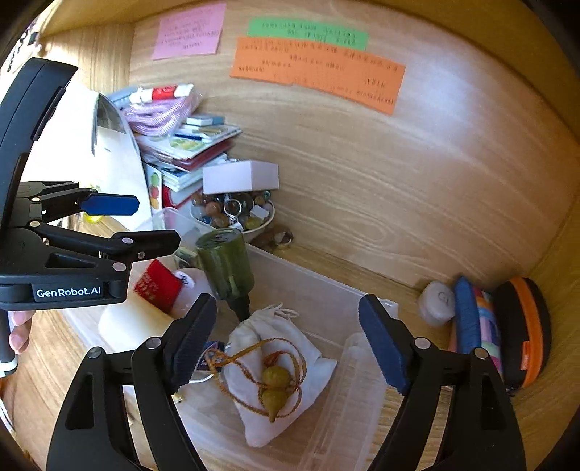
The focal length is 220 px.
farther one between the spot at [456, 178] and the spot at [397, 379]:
The spot at [456, 178]
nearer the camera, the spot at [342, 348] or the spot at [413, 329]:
The spot at [342, 348]
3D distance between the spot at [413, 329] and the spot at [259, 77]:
37.4 centimetres
